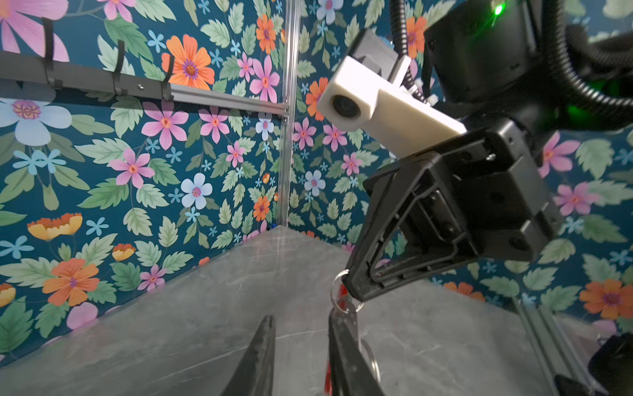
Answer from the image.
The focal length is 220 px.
(1) How far off is the spot at pixel (414, 210) from whoever took this picture (metres)?
Solution: 0.140m
(2) How far off is the spot at pixel (456, 13) from whoever took this picture (metres)?
Solution: 0.147m
(3) How far off is the spot at pixel (524, 31) from whoever took this picture (metres)?
Solution: 0.141m
